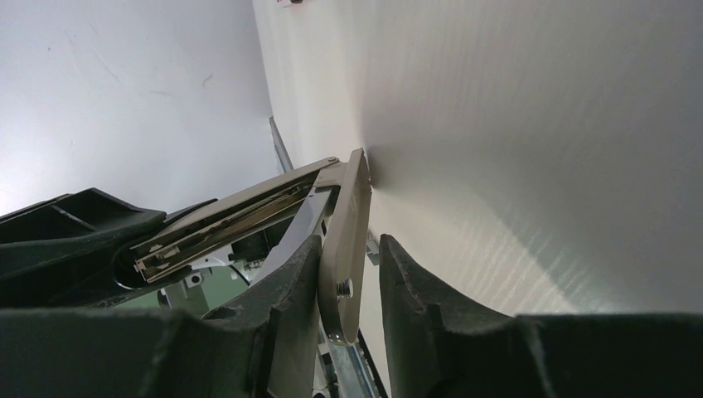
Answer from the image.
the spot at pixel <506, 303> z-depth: 5.4 in
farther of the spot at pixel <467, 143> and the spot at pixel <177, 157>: the spot at pixel <177, 157>
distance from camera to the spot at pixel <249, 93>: 31.0 in
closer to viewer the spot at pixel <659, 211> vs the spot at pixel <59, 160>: the spot at pixel <659, 211>
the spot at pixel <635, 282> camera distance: 3.3 in
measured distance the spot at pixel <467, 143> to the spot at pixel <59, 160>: 35.1 in
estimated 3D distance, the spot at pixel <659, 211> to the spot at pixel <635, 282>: 0.8 in
